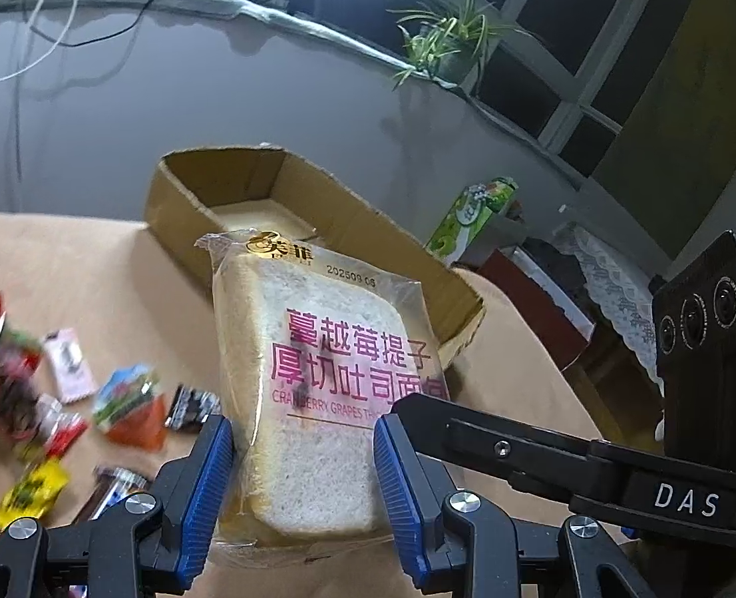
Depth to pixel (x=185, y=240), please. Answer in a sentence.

Its depth is about 268 millimeters.

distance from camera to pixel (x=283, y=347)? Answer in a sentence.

It's about 120 millimeters away.

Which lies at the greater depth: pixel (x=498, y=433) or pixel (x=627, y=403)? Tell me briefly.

Pixel (x=627, y=403).

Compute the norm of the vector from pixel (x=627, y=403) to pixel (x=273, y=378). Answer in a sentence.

It's about 1588 millimeters.

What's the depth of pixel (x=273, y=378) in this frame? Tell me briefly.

112 millimeters.

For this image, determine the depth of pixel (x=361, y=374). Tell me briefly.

Roughly 134 millimeters.

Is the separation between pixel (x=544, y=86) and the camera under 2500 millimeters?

yes

